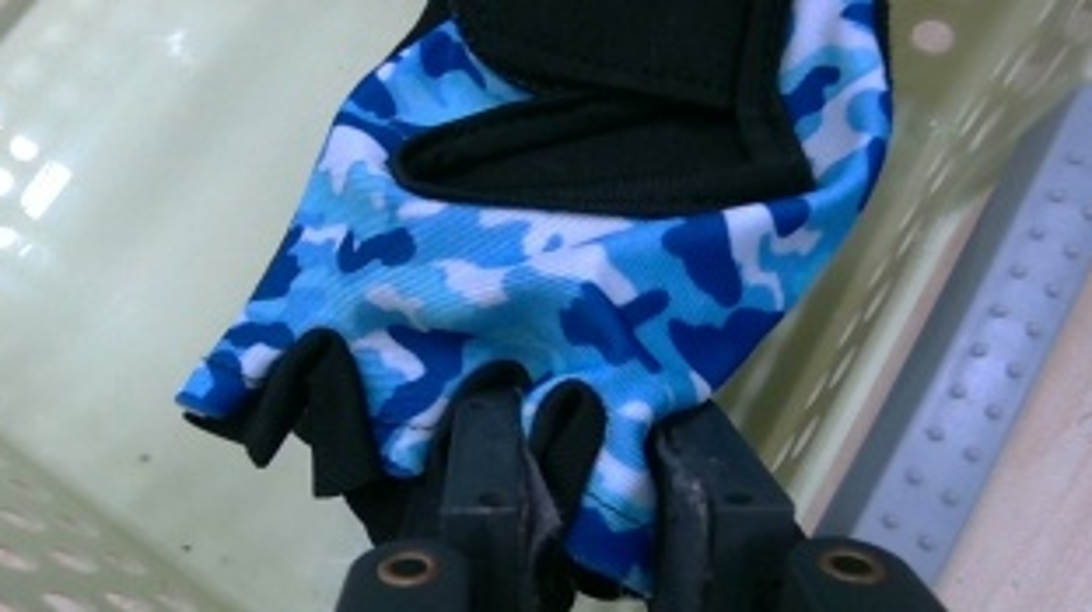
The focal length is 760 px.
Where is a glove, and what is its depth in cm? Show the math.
Position in the image: (600, 159)
Opposite edges: (347, 98), (767, 329)
Size in pixels = √((767 - 347)² + (329 - 98)²) = 479 px
Real size ≈ 6.2 cm
Distance = focal length · real size / size in pixels = 760 · 6.2 / 479 = 9.8 cm
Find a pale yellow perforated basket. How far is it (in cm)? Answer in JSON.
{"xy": [54, 127], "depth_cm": 22.1}
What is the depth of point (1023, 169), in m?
0.103
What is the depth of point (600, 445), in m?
0.089
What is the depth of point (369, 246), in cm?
9.1
